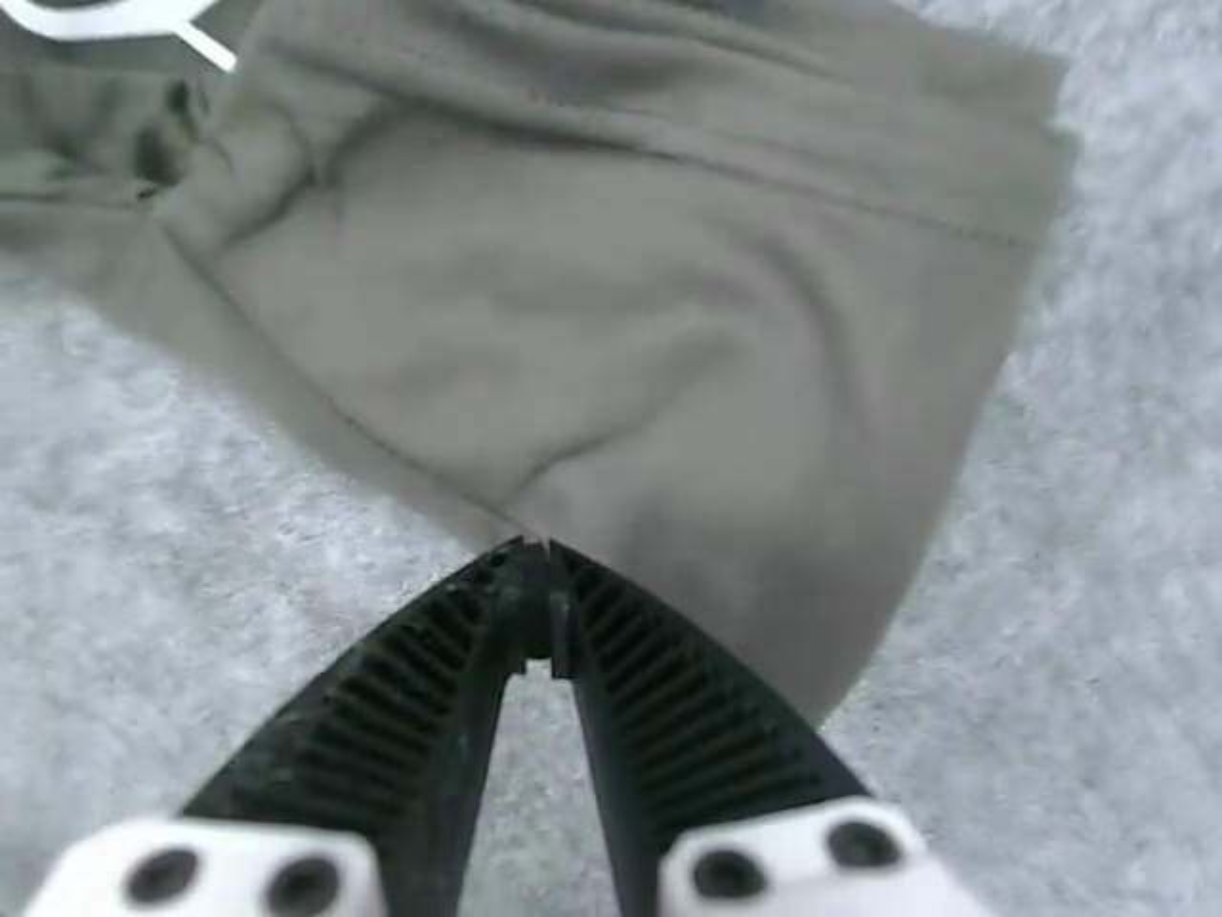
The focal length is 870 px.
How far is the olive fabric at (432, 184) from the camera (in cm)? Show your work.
True size ~ 17.3 cm
Opposite edges: (91, 44), (977, 409)
Size in the image = sqrt((977 - 91)**2 + (409 - 44)**2) = 958 px
Distance from the camera = focal length * true size / size in the image = 870 * 17.3 / 958 = 15.7 cm
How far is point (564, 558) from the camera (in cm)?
12.8
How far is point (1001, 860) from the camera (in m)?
0.228
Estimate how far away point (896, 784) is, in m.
0.214
